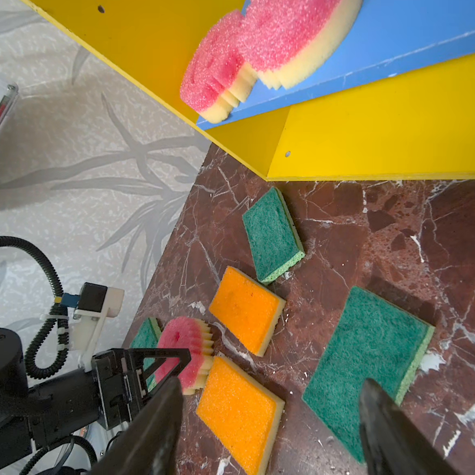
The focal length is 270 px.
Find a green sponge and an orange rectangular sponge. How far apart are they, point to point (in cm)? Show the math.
Green sponge: at (378, 343), depth: about 23.5 cm
Orange rectangular sponge: at (237, 409), depth: about 31.4 cm
Offset across the image: about 16.3 cm
Depth offset = 31.4 - 23.5 = 7.9 cm
Distance = sqrt(offset across the image^2 + depth offset^2) = sqrt(16.3^2 + 7.9^2) = 18.1 cm
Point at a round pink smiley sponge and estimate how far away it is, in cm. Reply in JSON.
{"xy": [297, 23], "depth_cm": 18.8}
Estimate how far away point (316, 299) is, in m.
0.315
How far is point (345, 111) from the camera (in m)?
0.359
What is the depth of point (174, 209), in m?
0.692
